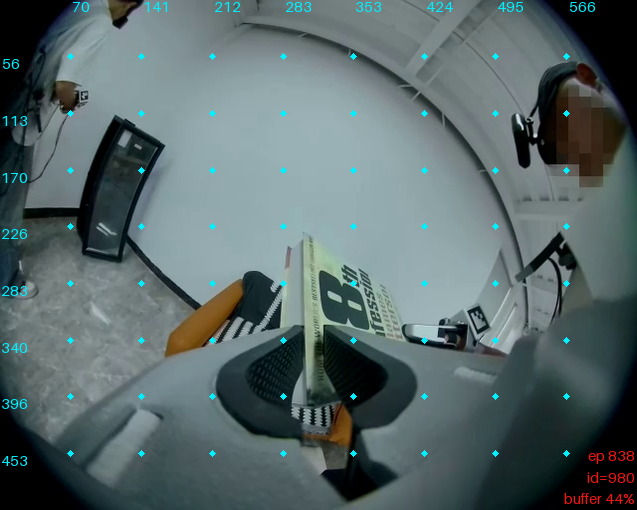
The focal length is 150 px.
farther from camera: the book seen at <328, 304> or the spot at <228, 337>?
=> spot at <228, 337>
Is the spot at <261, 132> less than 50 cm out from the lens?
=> No
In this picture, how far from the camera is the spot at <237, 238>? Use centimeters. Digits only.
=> 98.4
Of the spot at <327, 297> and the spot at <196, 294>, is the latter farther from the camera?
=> Yes
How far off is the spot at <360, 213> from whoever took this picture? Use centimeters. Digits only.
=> 103.5
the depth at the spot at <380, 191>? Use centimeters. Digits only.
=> 102.6
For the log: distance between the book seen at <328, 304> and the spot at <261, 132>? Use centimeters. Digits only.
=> 128.7
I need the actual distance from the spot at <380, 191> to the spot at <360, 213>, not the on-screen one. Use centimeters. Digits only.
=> 23.7
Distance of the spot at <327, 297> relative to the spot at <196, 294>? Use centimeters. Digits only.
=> 132.4
